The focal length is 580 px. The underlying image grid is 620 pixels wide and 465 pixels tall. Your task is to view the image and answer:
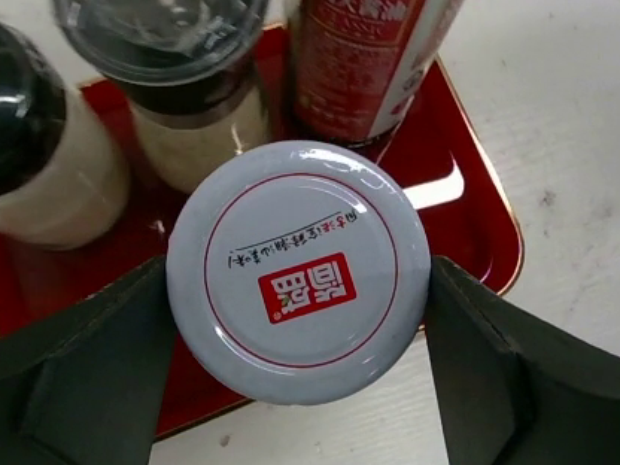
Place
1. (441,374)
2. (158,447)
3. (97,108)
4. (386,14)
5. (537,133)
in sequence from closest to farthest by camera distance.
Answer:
(441,374)
(386,14)
(158,447)
(97,108)
(537,133)

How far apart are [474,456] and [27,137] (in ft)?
0.51

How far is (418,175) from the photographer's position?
0.29 metres

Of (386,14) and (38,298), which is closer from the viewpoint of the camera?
(386,14)

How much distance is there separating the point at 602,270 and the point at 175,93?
0.772 feet

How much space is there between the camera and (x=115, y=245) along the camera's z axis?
0.28 m

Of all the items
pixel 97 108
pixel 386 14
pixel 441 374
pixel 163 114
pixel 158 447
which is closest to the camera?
pixel 441 374

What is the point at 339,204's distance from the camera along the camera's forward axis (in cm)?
13.5

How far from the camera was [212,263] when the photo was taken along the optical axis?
5.25 inches

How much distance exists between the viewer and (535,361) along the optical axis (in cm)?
7.9

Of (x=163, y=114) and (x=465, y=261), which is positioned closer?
(x=163, y=114)

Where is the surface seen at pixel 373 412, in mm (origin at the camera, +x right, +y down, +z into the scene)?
(30, 83, 274)

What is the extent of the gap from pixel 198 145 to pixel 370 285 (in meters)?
0.12

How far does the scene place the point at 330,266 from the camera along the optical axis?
0.13 meters

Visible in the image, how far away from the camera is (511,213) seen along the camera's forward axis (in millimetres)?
274

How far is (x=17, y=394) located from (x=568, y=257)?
0.916ft

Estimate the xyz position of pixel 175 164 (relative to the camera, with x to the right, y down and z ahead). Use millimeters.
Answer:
(-57, -29, 246)

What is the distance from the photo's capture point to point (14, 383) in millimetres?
72

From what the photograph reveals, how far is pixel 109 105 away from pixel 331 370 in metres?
0.21

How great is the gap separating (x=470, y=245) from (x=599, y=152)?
9.3cm

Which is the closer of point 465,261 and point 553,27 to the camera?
point 465,261

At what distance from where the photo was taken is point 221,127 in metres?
0.21

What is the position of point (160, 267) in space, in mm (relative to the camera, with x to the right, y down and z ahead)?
(-34, 8, 135)
